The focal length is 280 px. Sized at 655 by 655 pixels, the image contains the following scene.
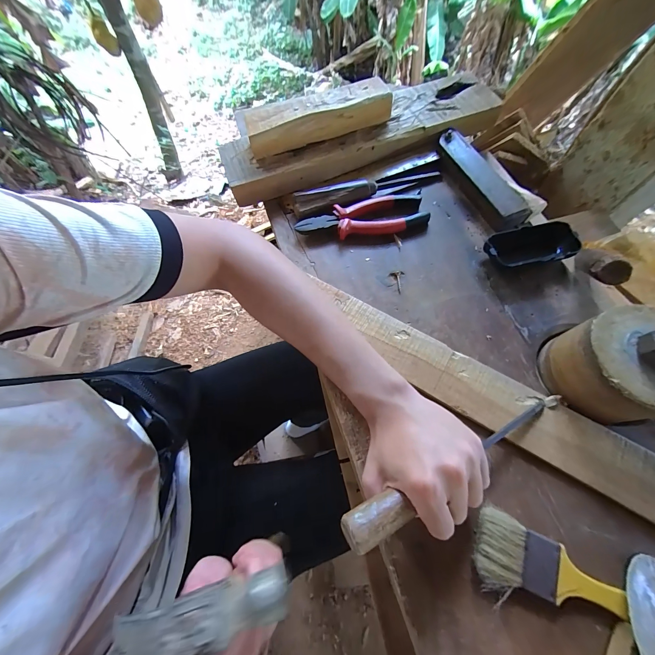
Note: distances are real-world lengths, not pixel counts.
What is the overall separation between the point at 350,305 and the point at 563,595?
323mm

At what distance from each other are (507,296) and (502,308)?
1.9 centimetres

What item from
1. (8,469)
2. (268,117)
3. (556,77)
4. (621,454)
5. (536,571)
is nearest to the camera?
(8,469)

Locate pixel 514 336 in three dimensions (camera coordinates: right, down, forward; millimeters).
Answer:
(222, 11, 338)

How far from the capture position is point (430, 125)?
0.44 m

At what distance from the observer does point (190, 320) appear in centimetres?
124.9

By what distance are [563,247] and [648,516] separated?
11.52 inches

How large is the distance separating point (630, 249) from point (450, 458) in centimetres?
54.6

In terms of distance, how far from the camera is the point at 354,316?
1.144 ft

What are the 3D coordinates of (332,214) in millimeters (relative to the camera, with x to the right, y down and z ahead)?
(7, -159, 400)

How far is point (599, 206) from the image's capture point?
0.54m

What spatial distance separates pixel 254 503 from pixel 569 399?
1.535ft

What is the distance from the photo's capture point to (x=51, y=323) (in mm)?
260

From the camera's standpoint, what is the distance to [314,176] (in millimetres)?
440

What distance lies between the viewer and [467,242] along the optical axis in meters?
0.40

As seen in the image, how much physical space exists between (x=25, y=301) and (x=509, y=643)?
18.31 inches

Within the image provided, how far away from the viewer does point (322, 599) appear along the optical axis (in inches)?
32.63

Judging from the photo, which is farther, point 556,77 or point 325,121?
point 556,77

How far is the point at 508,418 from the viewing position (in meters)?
0.30

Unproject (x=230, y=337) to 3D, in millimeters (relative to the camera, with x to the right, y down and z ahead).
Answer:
(-408, 42, 1200)

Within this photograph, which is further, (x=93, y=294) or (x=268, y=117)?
(x=268, y=117)

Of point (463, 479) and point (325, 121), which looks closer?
point (463, 479)

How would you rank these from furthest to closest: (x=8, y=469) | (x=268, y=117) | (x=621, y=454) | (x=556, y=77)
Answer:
(x=556, y=77), (x=268, y=117), (x=621, y=454), (x=8, y=469)
